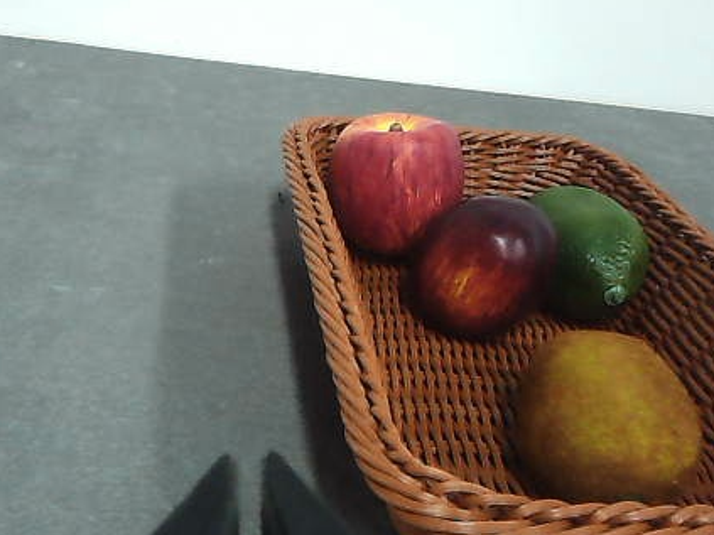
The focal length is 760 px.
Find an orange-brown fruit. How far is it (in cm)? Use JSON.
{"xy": [606, 414], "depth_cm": 25.3}
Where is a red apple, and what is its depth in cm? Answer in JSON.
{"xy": [395, 179], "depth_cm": 36.8}
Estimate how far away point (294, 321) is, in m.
0.368
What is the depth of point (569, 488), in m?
0.257
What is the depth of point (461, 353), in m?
0.347
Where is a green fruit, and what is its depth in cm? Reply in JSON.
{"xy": [593, 248], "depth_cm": 35.2}
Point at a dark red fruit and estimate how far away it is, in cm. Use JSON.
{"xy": [478, 262], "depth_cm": 32.7}
